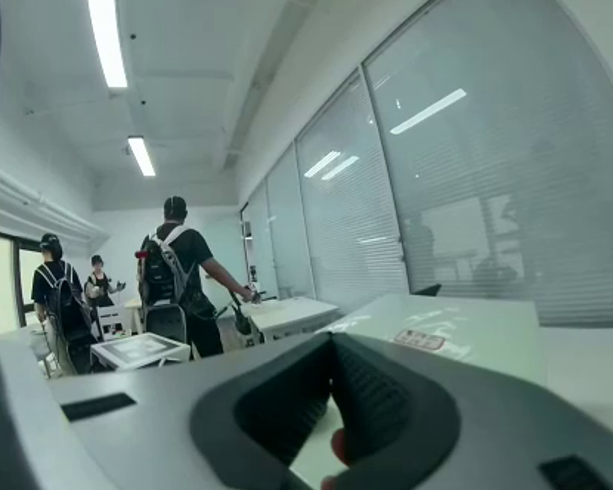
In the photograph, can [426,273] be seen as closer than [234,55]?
Yes

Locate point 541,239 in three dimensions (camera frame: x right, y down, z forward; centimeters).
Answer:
(80.7, 0.5, 52.7)

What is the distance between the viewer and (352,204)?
1445 mm

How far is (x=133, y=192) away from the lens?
382.0cm

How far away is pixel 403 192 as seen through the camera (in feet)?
3.484

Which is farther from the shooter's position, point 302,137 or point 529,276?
point 302,137

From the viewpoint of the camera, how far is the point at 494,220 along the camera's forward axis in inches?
26.74

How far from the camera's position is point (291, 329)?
150.8cm

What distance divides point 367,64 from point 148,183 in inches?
178.47

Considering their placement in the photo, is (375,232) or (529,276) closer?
(529,276)

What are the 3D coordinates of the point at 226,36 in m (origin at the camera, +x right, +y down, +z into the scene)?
(-0.924, -2.156, 1.729)

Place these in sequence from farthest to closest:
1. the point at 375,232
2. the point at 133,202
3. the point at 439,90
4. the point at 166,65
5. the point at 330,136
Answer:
the point at 133,202 → the point at 166,65 → the point at 330,136 → the point at 375,232 → the point at 439,90

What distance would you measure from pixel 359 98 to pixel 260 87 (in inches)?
81.62

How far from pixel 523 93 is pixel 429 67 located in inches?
19.34

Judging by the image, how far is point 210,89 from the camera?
8.098 feet

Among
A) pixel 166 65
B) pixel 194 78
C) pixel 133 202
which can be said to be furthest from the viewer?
pixel 133 202

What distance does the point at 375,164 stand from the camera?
3.948 ft

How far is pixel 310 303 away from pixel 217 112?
3.058m

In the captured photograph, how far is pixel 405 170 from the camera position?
1.032 meters

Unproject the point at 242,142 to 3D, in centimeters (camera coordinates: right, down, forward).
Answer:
(-123.6, -190.4, 389.7)

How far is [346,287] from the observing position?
63.51 inches

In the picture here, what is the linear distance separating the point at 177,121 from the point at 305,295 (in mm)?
3173

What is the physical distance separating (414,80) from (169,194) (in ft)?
15.272
